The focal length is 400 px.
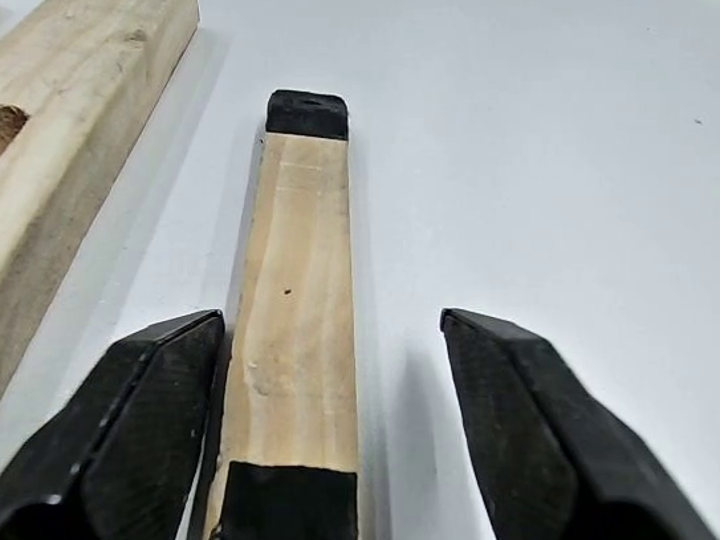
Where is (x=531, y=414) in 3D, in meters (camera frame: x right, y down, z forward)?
(0.026, 0.022, 0.061)

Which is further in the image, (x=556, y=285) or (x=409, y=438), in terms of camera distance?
(x=556, y=285)

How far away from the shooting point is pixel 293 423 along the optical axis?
0.079 meters

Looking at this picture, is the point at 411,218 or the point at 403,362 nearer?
the point at 403,362

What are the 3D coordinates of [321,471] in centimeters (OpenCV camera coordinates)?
(-0.7, 3.8, 7.4)

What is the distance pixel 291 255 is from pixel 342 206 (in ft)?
0.076

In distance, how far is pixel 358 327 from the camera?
116 millimetres

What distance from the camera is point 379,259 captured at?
0.130 metres

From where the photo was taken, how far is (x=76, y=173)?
4.12 inches

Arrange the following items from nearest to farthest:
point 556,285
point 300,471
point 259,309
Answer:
point 300,471 → point 259,309 → point 556,285

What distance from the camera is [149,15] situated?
14.7 centimetres

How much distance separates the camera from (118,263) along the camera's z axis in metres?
0.112

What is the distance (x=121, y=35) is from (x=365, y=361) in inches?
5.36

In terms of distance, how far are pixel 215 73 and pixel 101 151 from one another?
0.240 ft

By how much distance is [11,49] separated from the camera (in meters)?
0.124

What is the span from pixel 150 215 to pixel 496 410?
0.112m

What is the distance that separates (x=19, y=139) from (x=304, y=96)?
8.6 centimetres

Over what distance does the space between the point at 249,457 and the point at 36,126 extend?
0.340ft

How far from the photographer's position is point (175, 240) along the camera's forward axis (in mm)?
120

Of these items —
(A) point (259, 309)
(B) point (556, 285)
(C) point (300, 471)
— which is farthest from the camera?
(B) point (556, 285)

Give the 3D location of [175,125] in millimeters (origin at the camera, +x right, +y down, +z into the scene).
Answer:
(-69, -53, 150)

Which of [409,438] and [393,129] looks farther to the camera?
[393,129]

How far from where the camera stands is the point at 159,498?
2.52 inches
